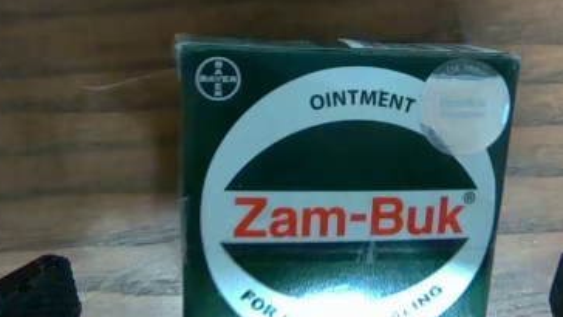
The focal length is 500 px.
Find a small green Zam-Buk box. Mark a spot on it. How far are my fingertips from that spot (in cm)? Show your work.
Where the fingertips would meet: at (298, 279), depth ≈ 9.5 cm
Small green Zam-Buk box: at (345, 141), depth ≈ 8.9 cm
Forward = object depth − fingertip depth = 8.9 − 9.5 = -0.6 cm
Right of the fingertips ≈ 0.8 cm
Down from the fingertips ≈ -2.7 cm
Total distance = √(forward² + right² + down²) = √((-0.6)² + 0.8² + (-2.7)²) = 2.9 cm
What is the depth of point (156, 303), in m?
0.121
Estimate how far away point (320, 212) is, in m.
0.091
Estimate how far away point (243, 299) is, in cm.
9.2
